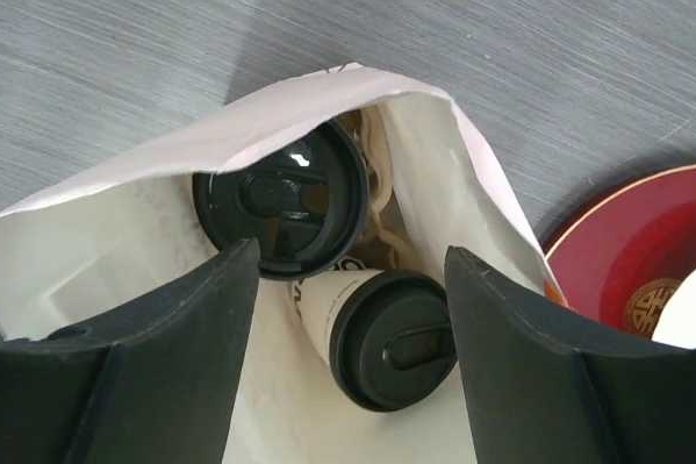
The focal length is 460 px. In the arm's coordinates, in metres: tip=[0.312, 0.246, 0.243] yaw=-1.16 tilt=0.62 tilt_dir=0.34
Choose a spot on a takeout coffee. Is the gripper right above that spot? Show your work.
Takeout coffee: pixel (375, 325)
Spot straight below the gripper: (345, 205)
Gap right in the picture ≈ 0.017 m
Gap up in the picture ≈ -0.078 m
Picture right, in the arm's axes = (cos(yaw), sin(yaw)) = (cos(-1.16), sin(-1.16)) = (0.399, -0.917)
Picture up, in the arm's axes = (-sin(yaw), cos(yaw)) = (0.917, 0.399)
Move = gap right × picture right + gap up × picture up = 0.017 × (0.399, -0.917) + (-0.078) × (0.917, 0.399) = (-0.065, -0.047) m
Goal = tip + move = (0.312, 0.246) + (-0.065, -0.047) = (0.247, 0.199) m
Distance to move = √((-0.065)² + (-0.047)²) = 0.080 m
Lined up (within 0.02 m)? 0.080 ≥ 0.02, so no
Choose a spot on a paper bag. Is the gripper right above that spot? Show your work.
Paper bag: pixel (94, 241)
Spot straight below the gripper: (345, 205)
Gap right in the picture ≈ -0.075 m
Gap up in the picture ≈ 0.010 m (measured parallel to the ground, though from here the point appears below the landing spot)
Picture right, in the arm's axes = (cos(yaw), sin(yaw)) = (cos(-1.16), sin(-1.16)) = (0.399, -0.917)
Picture up, in the arm's axes = (-sin(yaw), cos(yaw)) = (0.917, 0.399)
Move = gap right × picture right + gap up × picture up = -0.075 × (0.399, -0.917) + 0.010 × (0.917, 0.399) = (-0.021, 0.073) m
Goal = tip + move = (0.312, 0.246) + (-0.021, 0.073) = (0.291, 0.319) m
Distance to move = √((-0.021)² + 0.073²) = 0.076 m
Lined up (within 0.02 m)? 0.076 ≥ 0.02, so no
